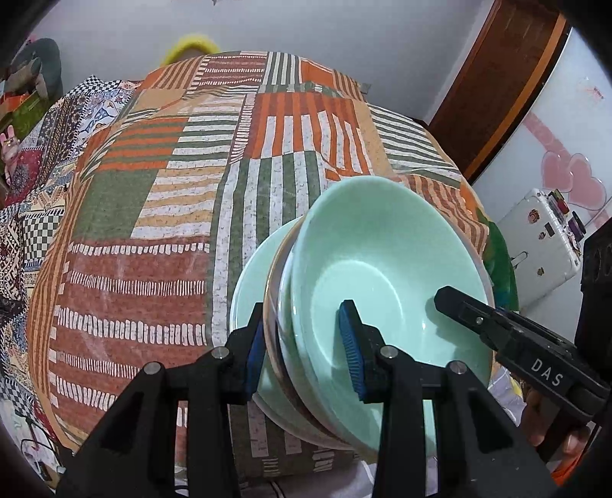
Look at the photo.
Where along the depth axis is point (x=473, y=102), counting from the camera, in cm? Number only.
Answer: 133.1
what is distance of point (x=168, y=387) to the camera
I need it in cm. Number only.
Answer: 6.0
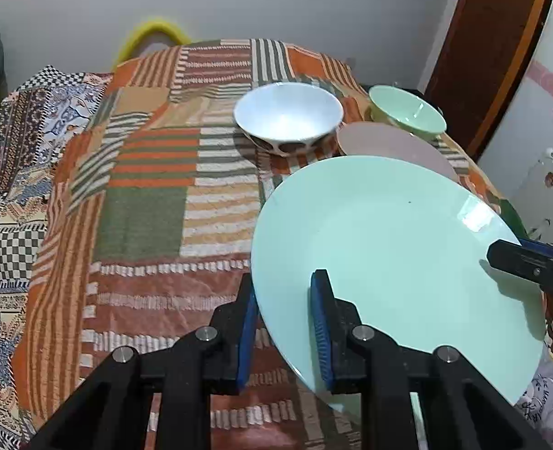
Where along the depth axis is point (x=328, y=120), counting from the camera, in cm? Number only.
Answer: 35.7
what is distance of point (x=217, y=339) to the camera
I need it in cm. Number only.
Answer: 7.6
